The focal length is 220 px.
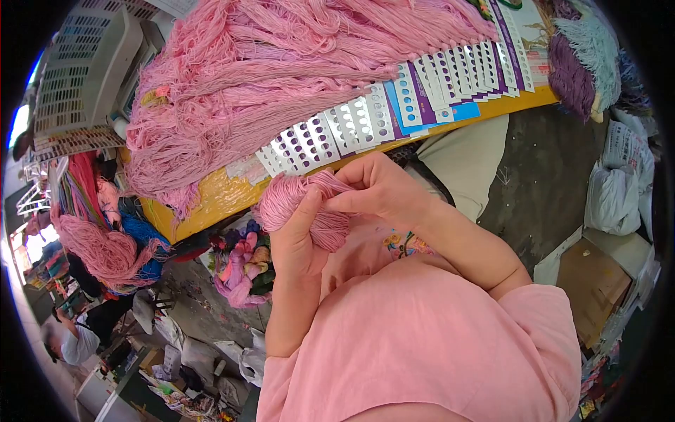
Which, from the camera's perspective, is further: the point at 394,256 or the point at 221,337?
the point at 221,337

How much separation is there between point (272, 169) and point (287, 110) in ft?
0.344

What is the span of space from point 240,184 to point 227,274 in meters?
0.685

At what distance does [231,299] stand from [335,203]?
0.889 meters

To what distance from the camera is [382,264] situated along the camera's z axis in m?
0.297

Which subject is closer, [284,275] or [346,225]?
[284,275]

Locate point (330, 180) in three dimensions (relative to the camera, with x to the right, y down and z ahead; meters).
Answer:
(-0.004, -0.031, 0.209)

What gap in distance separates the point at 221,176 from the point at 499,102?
0.519 meters

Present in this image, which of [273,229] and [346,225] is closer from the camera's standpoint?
[273,229]

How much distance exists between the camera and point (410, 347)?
17.4cm

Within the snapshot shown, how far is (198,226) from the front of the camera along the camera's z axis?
0.417 meters

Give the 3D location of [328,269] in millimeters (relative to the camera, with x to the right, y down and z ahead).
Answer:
(-9, 87, 329)

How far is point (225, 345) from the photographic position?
1.485 metres

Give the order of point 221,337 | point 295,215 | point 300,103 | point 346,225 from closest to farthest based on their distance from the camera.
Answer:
point 295,215 → point 346,225 → point 300,103 → point 221,337

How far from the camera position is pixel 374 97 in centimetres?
28.9

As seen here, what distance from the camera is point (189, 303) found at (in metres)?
1.372

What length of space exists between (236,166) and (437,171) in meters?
0.375

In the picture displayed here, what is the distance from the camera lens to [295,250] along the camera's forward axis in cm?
20.7

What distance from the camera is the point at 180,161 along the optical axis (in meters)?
0.321

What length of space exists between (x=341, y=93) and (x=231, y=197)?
0.880ft

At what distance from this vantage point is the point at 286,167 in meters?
0.343

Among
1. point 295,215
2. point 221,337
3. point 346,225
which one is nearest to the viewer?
point 295,215

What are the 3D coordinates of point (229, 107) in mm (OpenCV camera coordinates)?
(-156, -157, 272)
